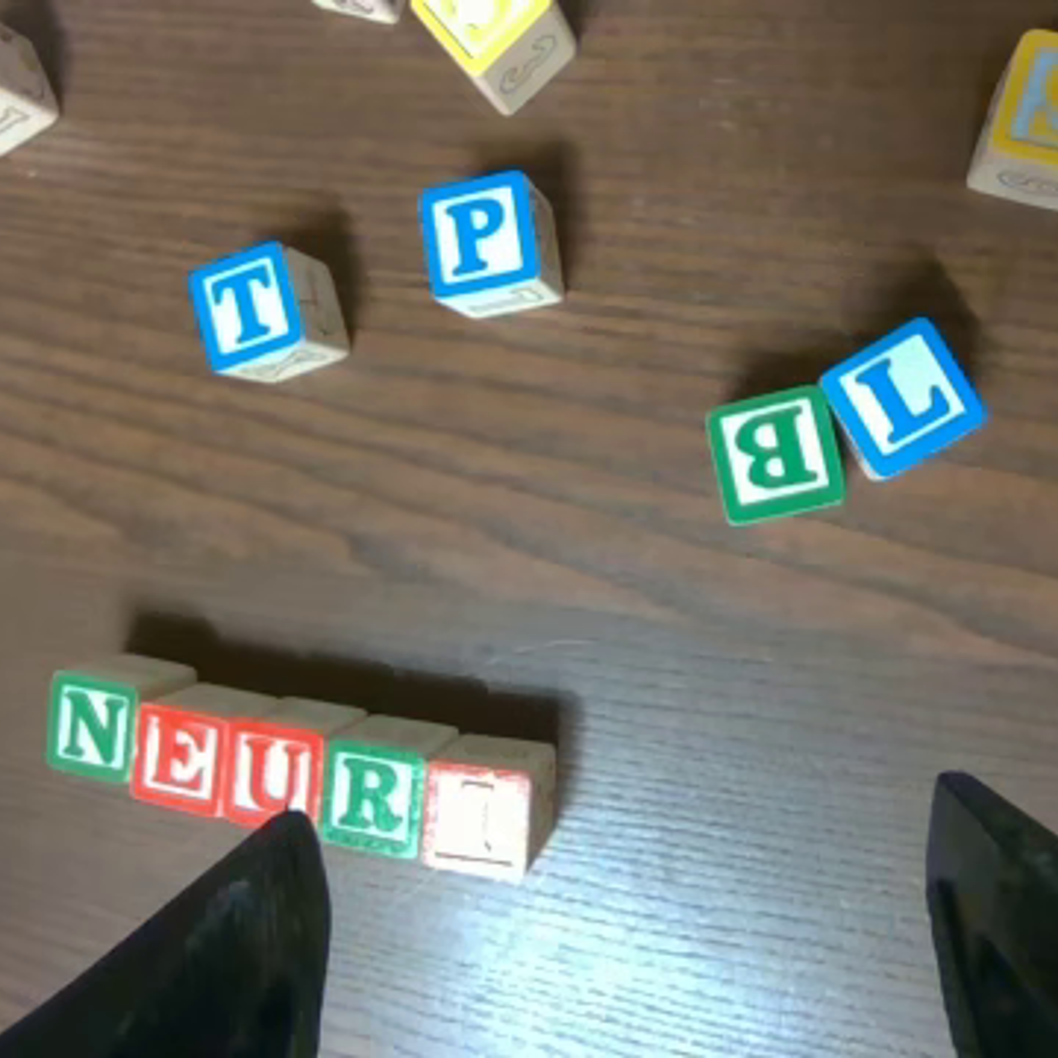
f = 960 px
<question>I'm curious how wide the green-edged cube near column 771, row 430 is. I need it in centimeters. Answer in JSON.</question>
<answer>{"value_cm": 3.0}</answer>
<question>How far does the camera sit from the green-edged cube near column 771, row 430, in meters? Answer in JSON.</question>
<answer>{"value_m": 0.238}</answer>
